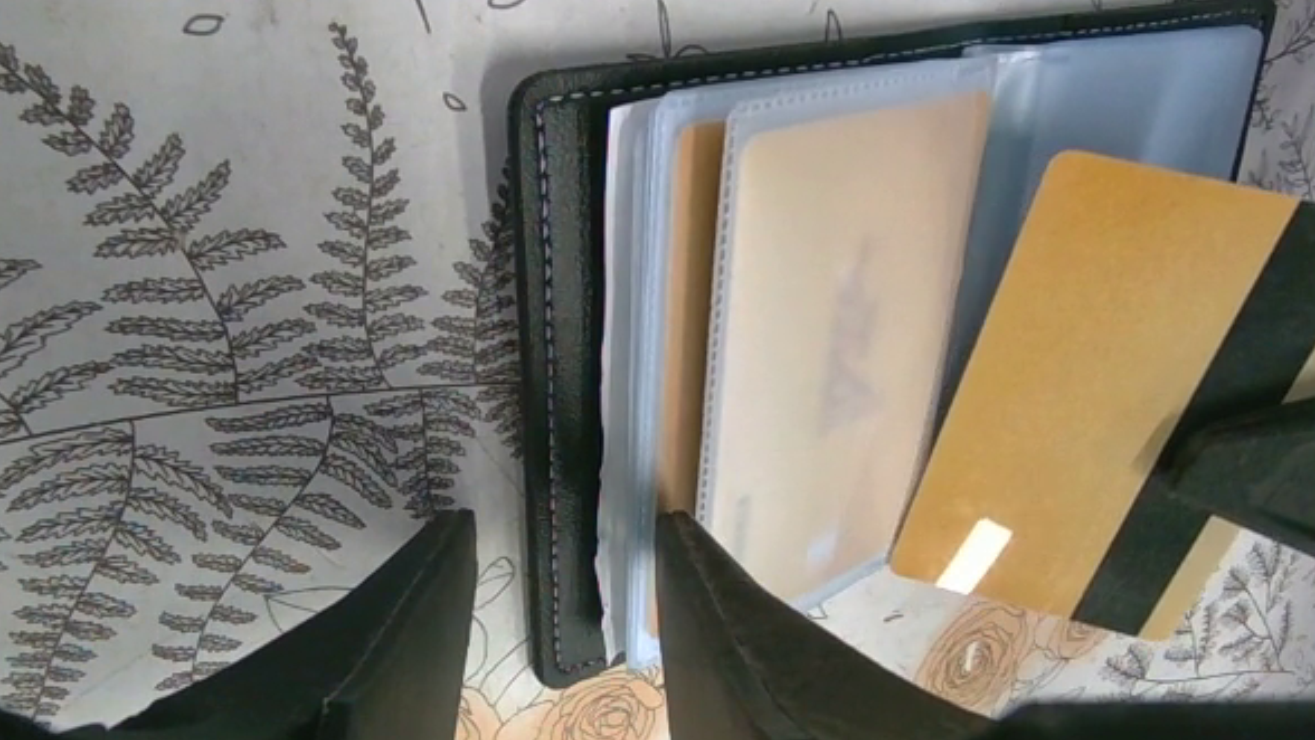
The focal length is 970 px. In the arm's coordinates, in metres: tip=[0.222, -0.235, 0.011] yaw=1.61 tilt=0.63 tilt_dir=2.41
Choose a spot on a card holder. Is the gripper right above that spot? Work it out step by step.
Card holder: at (562, 352)
Where the gripper would land: (561, 521)
Gap right in the picture ≈ 0.000 m
Gap up in the picture ≈ 0.029 m
Picture right, in the arm's axes = (cos(yaw), sin(yaw)) = (cos(1.61), sin(1.61)) = (-0.039, 0.999)
Picture up, in the arm's axes = (-sin(yaw), cos(yaw)) = (-0.999, -0.039)
Move = gap right × picture right + gap up × picture up = 0.000 × (-0.039, 0.999) + 0.029 × (-0.999, -0.039) = (-0.029, -0.001) m
New position = tip + move = (0.222, -0.235) + (-0.029, -0.001) = (0.193, -0.236) m
Length of the move = √((-0.029)² + (-0.001)²) = 0.029 m
Lined up (within 0.02 m)? 0.029 ≥ 0.02, so no
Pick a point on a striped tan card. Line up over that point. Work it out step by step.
Striped tan card: at (1103, 374)
Where the gripper would land: (561, 521)
Gap right in the picture ≈ 0.088 m
Gap up in the picture ≈ 0.018 m
Picture right, in the arm's axes = (cos(yaw), sin(yaw)) = (cos(1.61), sin(1.61)) = (-0.039, 0.999)
Picture up, in the arm's axes = (-sin(yaw), cos(yaw)) = (-0.999, -0.039)
Move = gap right × picture right + gap up × picture up = 0.088 × (-0.039, 0.999) + 0.018 × (-0.999, -0.039) = (-0.021, 0.087) m
New position = tip + move = (0.222, -0.235) + (-0.021, 0.087) = (0.201, -0.148) m
Length of the move = √((-0.021)² + 0.087²) = 0.089 m
Lined up before the move (within 0.02 m)? 0.089 ≥ 0.02, so no
